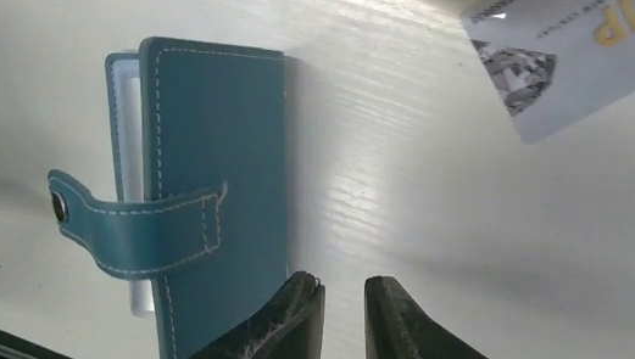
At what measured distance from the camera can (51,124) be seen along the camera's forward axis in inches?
9.72

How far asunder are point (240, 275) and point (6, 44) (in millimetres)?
156

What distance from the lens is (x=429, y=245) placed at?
207 mm

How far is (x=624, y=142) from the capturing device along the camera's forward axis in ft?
0.592

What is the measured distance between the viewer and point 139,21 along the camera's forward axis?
0.225 meters

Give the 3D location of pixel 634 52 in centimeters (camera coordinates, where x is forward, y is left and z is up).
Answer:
(17.5, -10.8, 4.3)

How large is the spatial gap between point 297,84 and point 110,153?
0.306 ft

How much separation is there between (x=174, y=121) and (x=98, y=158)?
0.350 feet

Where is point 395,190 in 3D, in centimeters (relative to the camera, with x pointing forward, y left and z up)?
(20.7, -3.1, -0.4)

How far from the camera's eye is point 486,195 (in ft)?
0.648

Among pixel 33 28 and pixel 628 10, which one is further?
pixel 33 28

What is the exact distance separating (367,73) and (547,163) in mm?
75

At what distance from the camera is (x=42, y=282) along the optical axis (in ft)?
0.875

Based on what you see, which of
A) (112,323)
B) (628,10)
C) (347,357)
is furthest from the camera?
(112,323)

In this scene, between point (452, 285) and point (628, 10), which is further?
point (452, 285)

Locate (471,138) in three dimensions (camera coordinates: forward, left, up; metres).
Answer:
(0.195, -0.058, 0.015)

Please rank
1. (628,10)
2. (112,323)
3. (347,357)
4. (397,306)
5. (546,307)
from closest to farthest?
(397,306) → (628,10) → (546,307) → (347,357) → (112,323)

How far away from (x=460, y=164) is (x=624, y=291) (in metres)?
0.079

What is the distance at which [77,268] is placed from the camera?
25.8 centimetres

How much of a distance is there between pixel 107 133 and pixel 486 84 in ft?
0.531

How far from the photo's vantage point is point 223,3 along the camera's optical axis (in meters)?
0.213

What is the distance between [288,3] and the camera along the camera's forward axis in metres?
0.206
